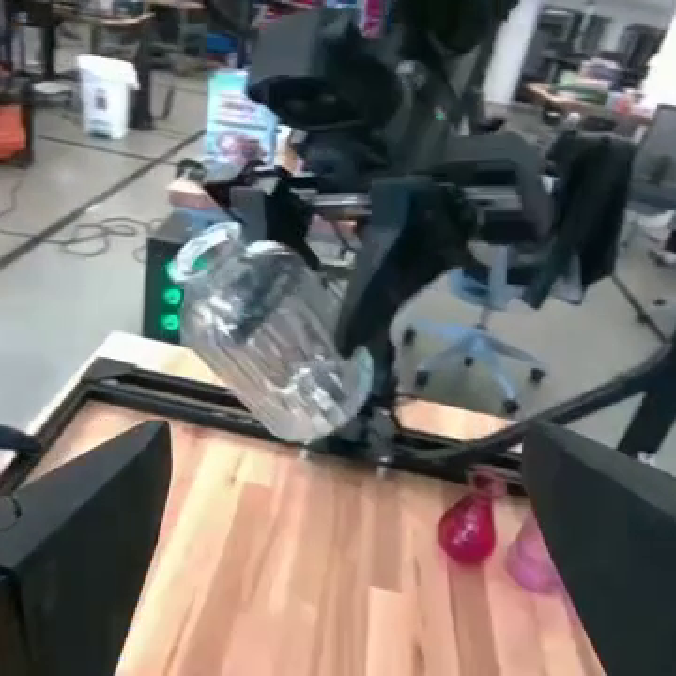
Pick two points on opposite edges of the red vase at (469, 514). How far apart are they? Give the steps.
Actual span ~ 10.8 cm
Edge pixels: (462, 561), (477, 470)
Span in the image = sqrt((477 - 462)**2 + (561 - 470)**2) = 92 px
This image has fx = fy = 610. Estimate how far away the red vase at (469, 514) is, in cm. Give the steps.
Distance = focal length * actual span / span in the image = 610 * 10.8 / 92 = 71.6 cm
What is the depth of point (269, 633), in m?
0.59
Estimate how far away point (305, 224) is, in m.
0.33
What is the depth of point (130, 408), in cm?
85.0
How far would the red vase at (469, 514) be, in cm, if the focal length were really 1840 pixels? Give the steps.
Distance = focal length * actual span / span in the image = 1840 * 10.8 / 92 = 216.0 cm
